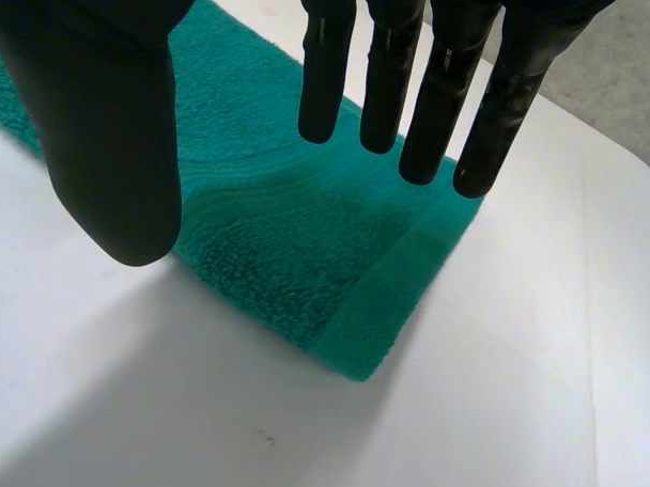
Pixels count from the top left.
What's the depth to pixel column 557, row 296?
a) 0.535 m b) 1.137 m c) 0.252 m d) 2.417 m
c) 0.252 m
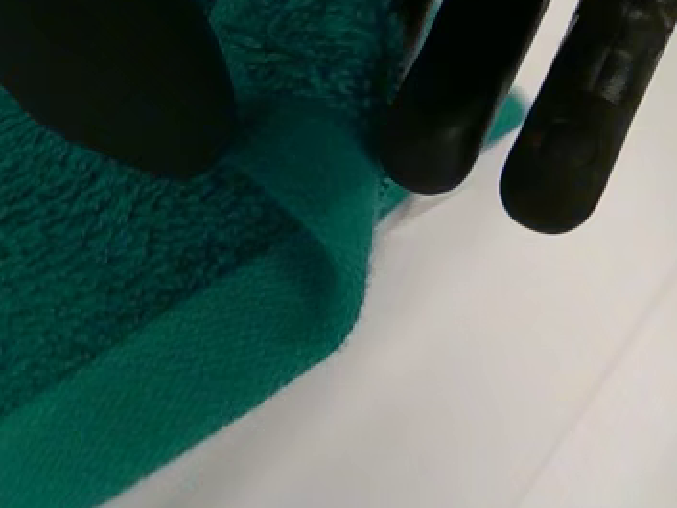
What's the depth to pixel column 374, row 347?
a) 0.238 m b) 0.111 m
a) 0.238 m
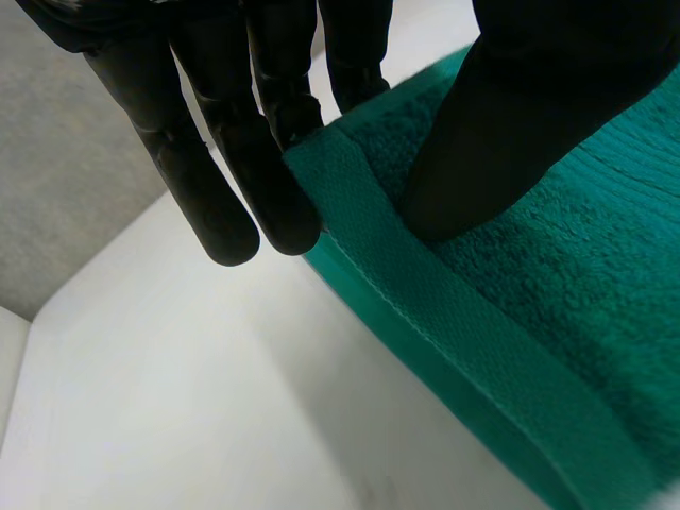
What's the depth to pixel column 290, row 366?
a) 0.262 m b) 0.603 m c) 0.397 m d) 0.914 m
a) 0.262 m
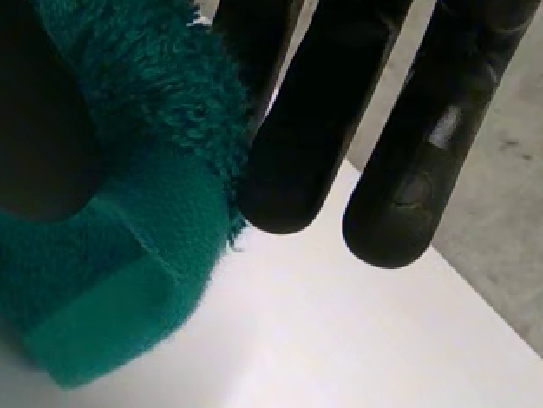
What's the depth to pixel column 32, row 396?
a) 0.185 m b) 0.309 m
a) 0.185 m
